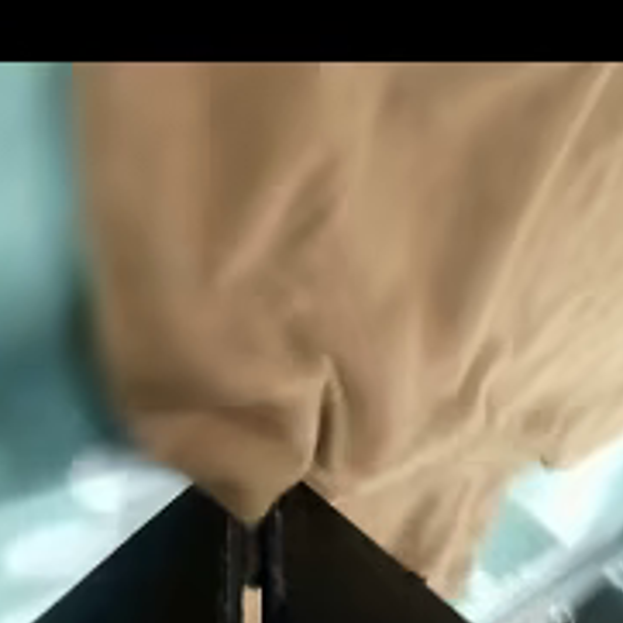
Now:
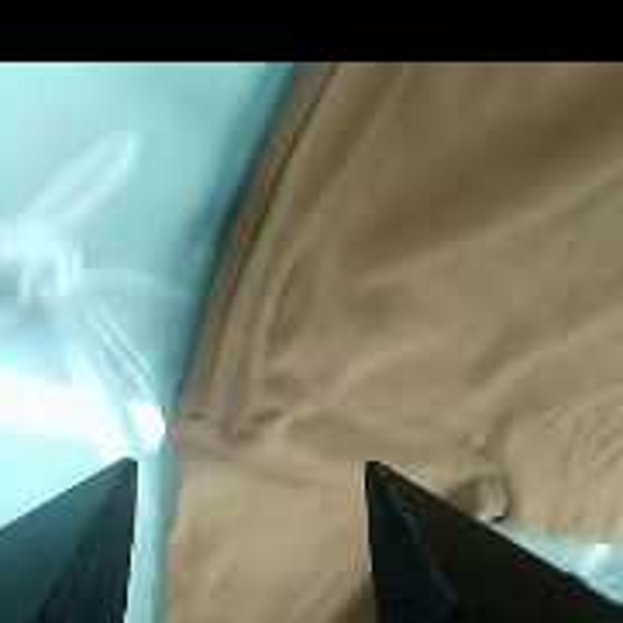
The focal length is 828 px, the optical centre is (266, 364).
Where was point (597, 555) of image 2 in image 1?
[600, 498]
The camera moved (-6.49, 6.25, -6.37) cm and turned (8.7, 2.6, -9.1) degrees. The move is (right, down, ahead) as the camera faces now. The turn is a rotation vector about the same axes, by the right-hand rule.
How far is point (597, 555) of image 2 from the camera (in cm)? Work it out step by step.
In image 1: (600, 498)
Lens distortion: small
With the camera's turn undone = (600, 498) rotated by (-8.7, -2.6, 9.1) degrees = (534, 678)
Disparity in y = 678 − 555 = 123 px
Pixels from centre = 678 − 364 = 314 px
Depth = (focal length × move down − pixels from centre × move ahead) ÷ disparity = (828 × 6.25 − 314 × (-6.37)) ÷ 123 = (5175 − (-2000.18)) ÷ 123 = 7175.18 ÷ 123 = 58.3 cm
